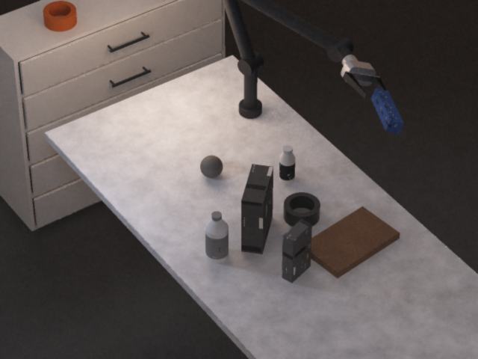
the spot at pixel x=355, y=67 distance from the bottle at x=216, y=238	0.70 metres
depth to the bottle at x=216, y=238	5.05 metres
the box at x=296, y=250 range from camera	4.98 metres
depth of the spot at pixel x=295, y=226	4.98 metres
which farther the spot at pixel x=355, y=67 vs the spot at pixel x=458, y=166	the spot at pixel x=458, y=166
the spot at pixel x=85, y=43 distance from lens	5.86 metres
